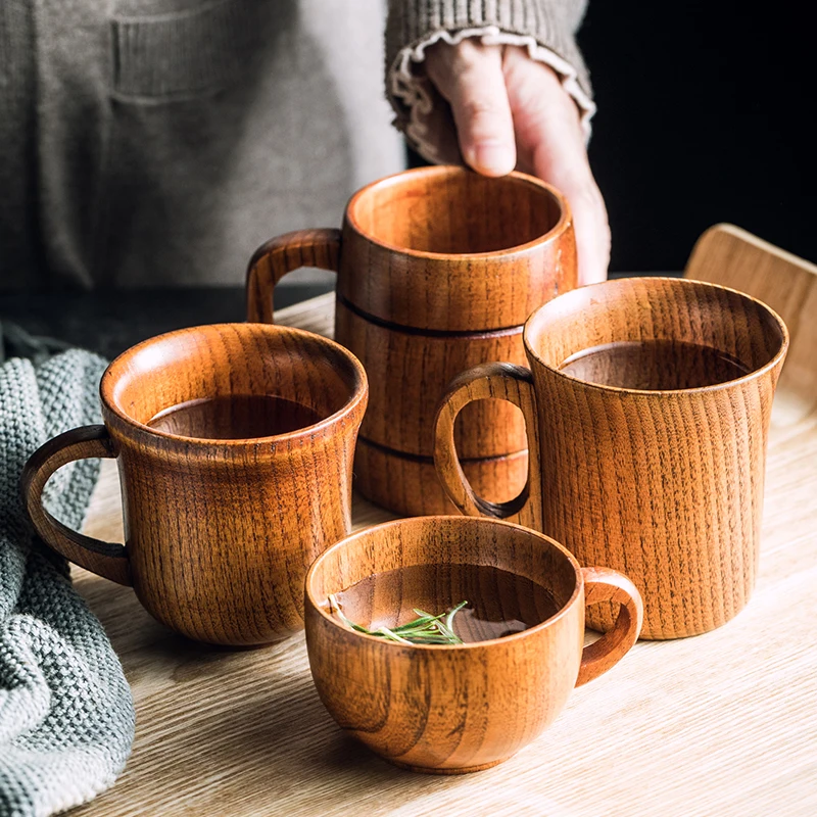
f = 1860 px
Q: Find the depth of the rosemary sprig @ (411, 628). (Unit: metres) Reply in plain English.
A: The rosemary sprig @ (411, 628) lies at roughly 0.587 m from the camera.
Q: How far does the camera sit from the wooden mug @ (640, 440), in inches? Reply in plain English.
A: Relative to the camera, the wooden mug @ (640, 440) sits at a depth of 23.6 in.
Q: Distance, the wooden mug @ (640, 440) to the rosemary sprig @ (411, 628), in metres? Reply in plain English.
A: The rosemary sprig @ (411, 628) lies at a distance from the wooden mug @ (640, 440) of about 0.096 m.
